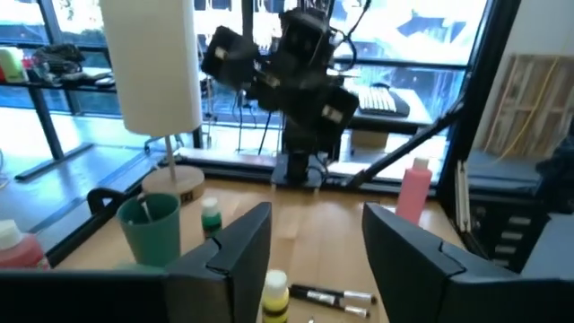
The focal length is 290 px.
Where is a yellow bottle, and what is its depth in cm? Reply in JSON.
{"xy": [275, 291], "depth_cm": 34.2}
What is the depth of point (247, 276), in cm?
7.0
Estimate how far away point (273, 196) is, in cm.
69.1
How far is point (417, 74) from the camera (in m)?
3.206
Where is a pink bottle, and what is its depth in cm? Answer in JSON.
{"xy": [417, 178], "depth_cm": 53.3}
